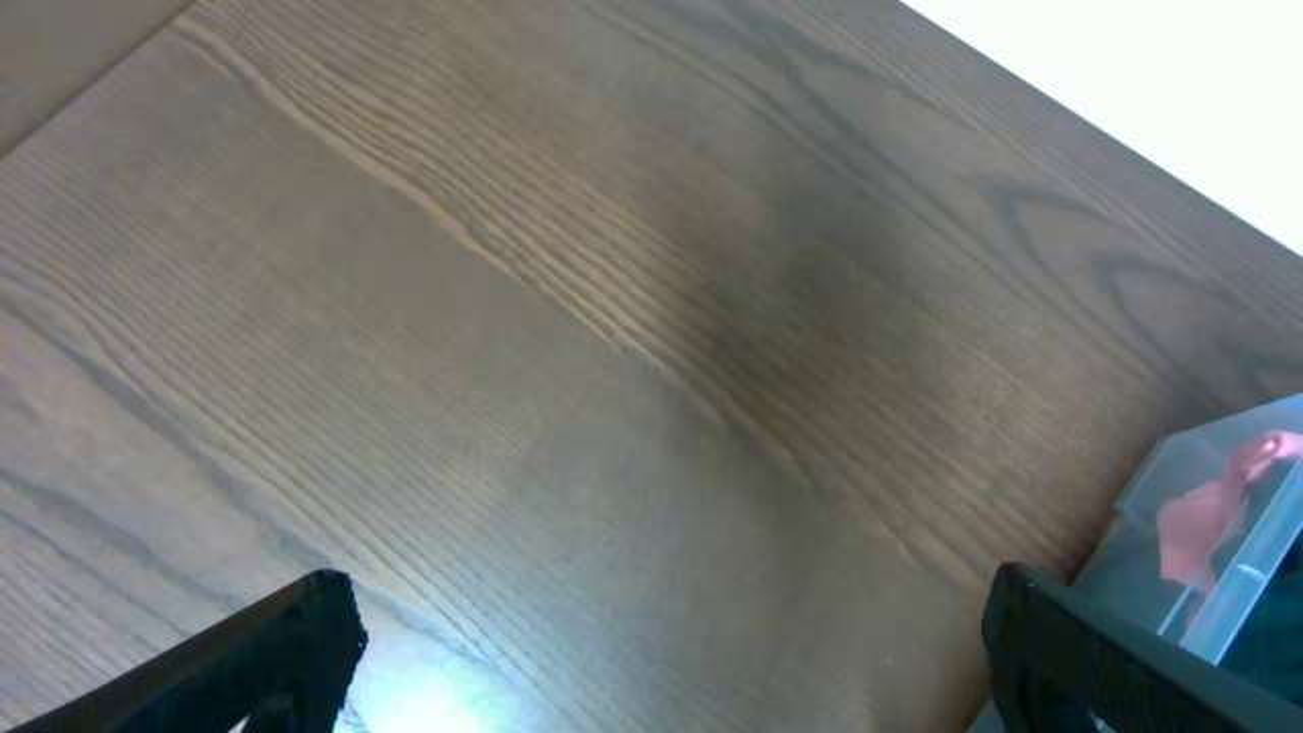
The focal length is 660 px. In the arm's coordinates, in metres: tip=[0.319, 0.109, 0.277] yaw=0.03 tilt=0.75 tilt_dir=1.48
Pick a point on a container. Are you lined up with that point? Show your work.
Container: pixel (1226, 548)
Spot straight below the gripper: (593, 570)
Error right in the picture ≈ 0.267 m
Error up in the picture ≈ 0.013 m
Picture right, in the arm's axes = (cos(yaw), sin(yaw)) = (cos(0.03), sin(0.03)) = (1.000, 0.030)
Picture up, in the arm's axes = (-sin(yaw), cos(yaw)) = (-0.030, 1.000)
Move = error right · picture right + error up · picture up = 0.267 · (1.000, 0.030) + 0.013 · (-0.030, 1.000) = (0.267, 0.021) m
Target = tip + move = (0.319, 0.109) + (0.267, 0.021) = (0.586, 0.130) m
Distance to move = √(0.267² + 0.021²) = 0.268 m
Lined up (within 0.02 m)? 0.268 ≥ 0.02, so no
